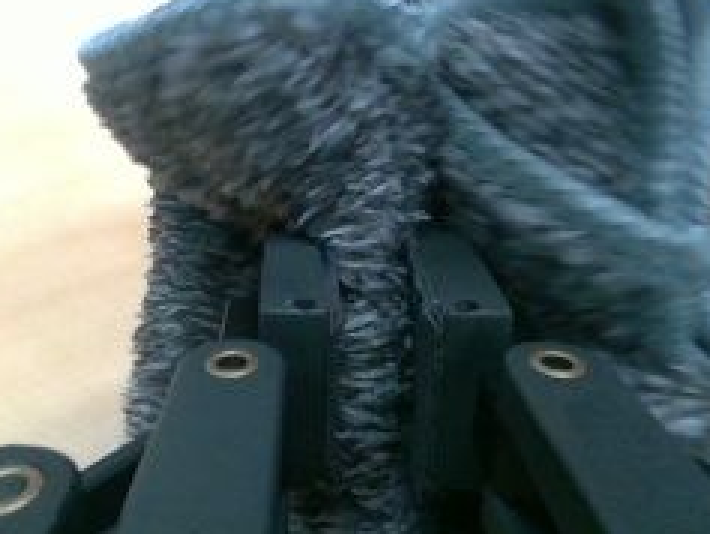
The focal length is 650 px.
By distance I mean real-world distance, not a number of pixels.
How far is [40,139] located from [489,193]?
7.95 inches

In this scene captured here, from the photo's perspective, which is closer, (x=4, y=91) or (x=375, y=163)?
(x=375, y=163)

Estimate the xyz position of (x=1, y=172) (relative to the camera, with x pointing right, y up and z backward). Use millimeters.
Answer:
(-131, 35, -231)

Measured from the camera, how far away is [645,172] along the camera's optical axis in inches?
4.14

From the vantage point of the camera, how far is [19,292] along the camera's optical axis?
0.201 meters

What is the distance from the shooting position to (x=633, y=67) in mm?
107

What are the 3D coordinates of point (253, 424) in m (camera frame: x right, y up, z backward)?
(-0.010, -0.016, -0.065)

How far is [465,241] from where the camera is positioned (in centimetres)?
10.3

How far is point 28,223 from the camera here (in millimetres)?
218

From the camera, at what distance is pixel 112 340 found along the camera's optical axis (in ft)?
0.631

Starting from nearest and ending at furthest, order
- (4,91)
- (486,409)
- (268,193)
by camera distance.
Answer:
(486,409) → (268,193) → (4,91)

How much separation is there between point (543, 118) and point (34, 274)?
170mm

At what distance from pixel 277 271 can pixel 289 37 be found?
0.035m

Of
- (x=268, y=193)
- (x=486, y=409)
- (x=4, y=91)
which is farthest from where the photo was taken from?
(x=4, y=91)

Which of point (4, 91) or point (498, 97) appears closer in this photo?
point (498, 97)

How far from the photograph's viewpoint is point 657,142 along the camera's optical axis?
0.345 ft

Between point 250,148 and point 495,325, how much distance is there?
0.047 metres

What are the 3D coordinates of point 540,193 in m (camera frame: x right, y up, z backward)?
(0.028, 0.011, -0.099)

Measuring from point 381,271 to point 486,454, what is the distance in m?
0.031

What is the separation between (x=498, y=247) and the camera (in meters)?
0.103

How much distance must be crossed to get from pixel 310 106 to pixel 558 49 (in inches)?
1.66

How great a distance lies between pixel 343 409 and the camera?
0.094m
